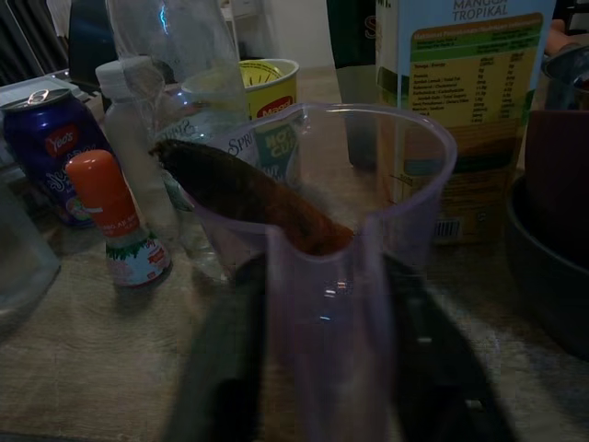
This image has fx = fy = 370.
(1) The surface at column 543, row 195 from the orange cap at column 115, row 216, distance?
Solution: approximately 235 millimetres
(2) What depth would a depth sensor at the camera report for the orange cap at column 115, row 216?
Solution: approximately 238 millimetres
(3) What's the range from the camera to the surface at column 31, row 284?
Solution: approximately 264 millimetres
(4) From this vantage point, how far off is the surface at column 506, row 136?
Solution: approximately 207 millimetres
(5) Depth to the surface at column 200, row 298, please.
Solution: approximately 244 millimetres
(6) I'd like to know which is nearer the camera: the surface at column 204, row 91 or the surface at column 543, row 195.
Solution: the surface at column 543, row 195
